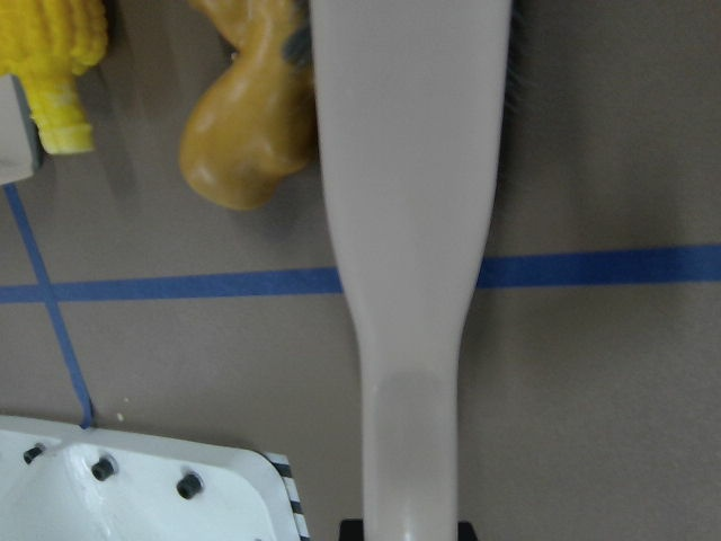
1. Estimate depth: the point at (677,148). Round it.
13 centimetres.
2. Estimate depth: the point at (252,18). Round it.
14 centimetres.
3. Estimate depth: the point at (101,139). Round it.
22 centimetres.
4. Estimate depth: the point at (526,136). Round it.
14 centimetres.
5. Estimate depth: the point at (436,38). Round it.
11 centimetres.
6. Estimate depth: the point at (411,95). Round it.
11 centimetres.
